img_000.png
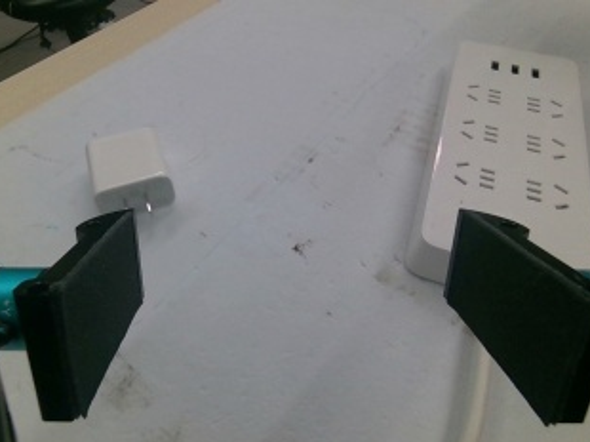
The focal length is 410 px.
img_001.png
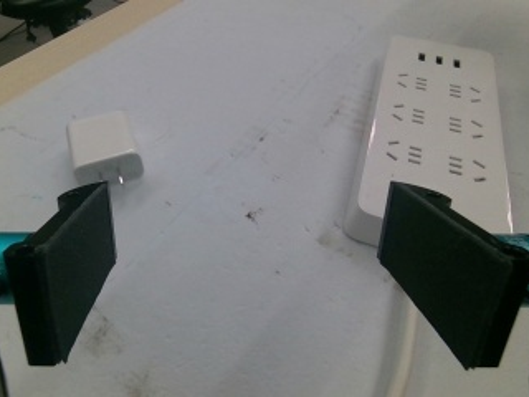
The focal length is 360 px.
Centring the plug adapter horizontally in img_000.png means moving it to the right.
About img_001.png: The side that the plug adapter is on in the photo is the left.
